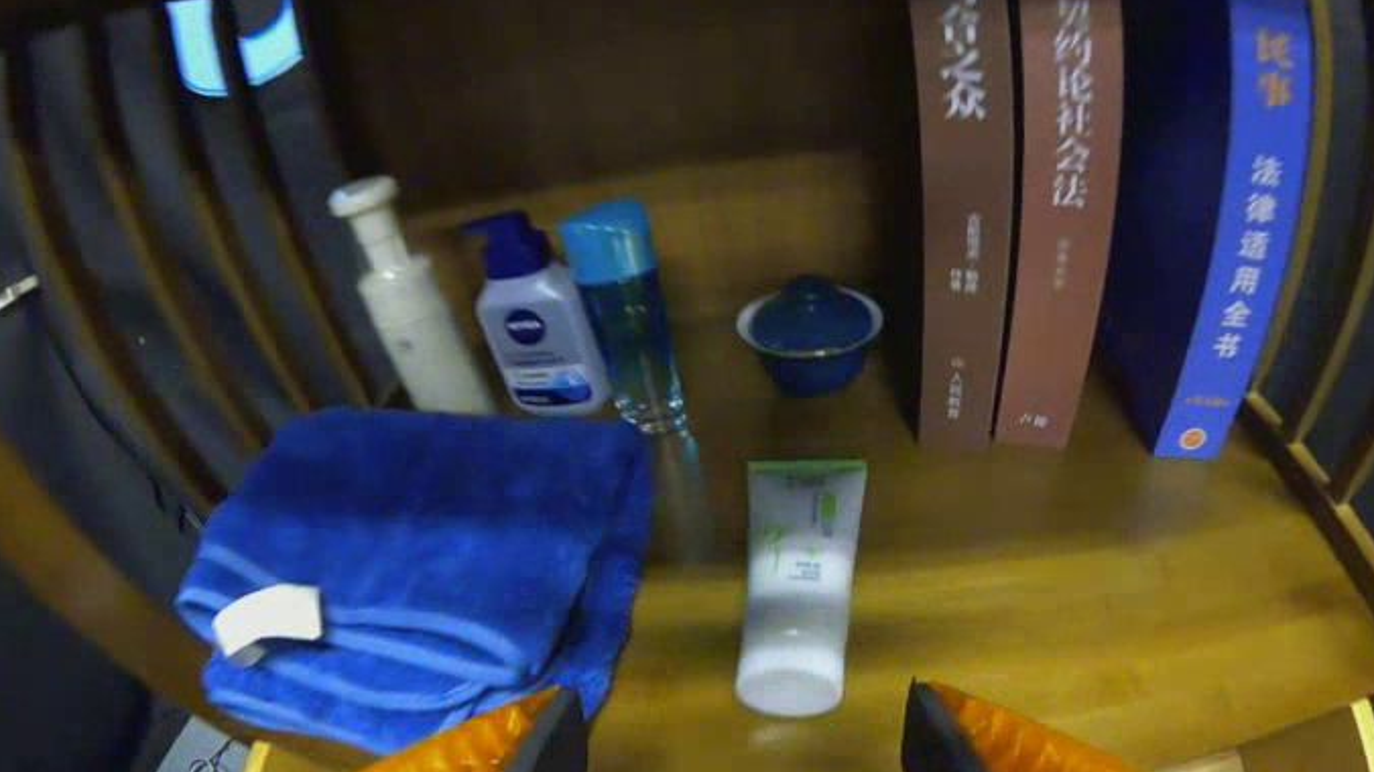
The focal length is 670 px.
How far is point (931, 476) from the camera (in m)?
0.298
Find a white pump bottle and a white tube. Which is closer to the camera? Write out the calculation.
White pump bottle: at (407, 303), depth ≈ 29.6 cm
White tube: at (801, 588), depth ≈ 21.8 cm
Comparison: 21.8 < 29.6
Closer: white tube
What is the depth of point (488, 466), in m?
0.244
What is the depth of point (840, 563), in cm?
23.4
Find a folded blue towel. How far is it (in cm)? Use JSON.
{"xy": [427, 569], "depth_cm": 20.3}
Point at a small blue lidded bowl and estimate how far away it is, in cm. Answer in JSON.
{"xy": [809, 332], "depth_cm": 32.6}
